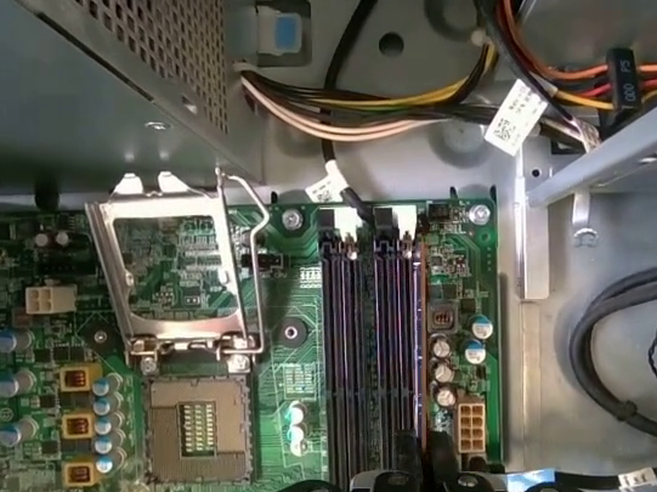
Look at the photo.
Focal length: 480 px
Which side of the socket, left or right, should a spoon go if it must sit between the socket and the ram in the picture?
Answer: right
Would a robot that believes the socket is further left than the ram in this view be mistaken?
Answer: no
